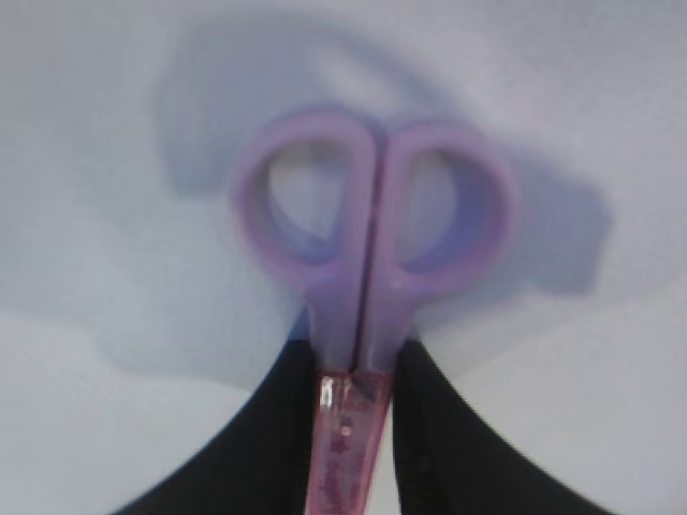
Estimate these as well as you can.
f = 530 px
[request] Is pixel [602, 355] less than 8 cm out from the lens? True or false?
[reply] false
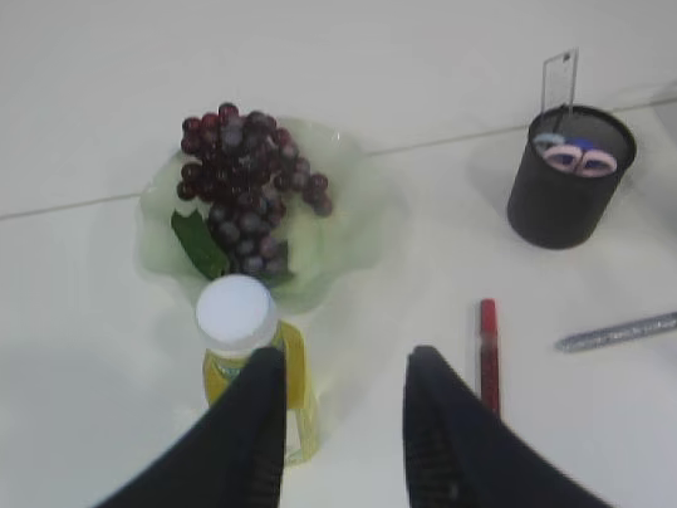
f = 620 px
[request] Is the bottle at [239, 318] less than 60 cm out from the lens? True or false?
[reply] true
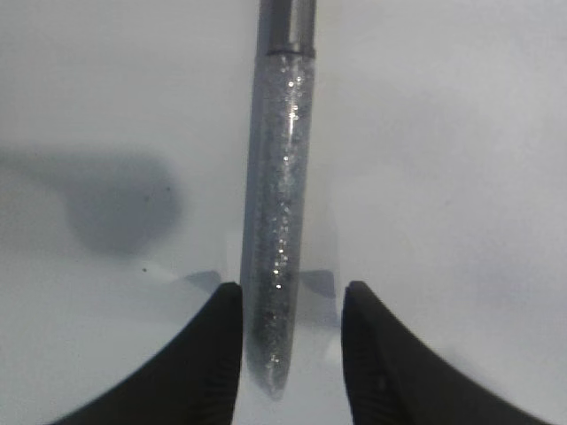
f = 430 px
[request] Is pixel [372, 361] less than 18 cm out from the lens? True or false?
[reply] true
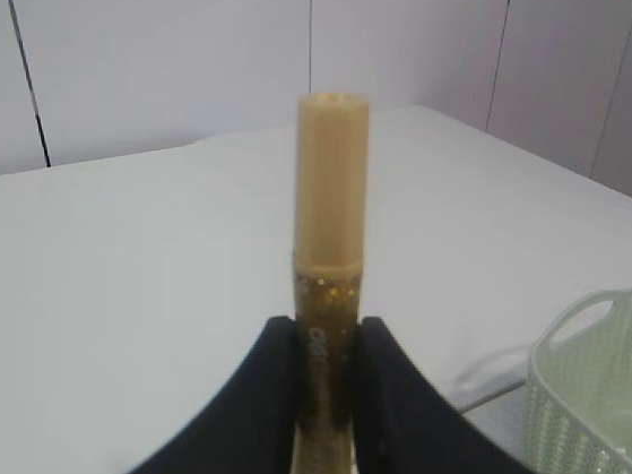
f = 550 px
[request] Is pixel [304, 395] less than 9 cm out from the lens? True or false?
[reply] false
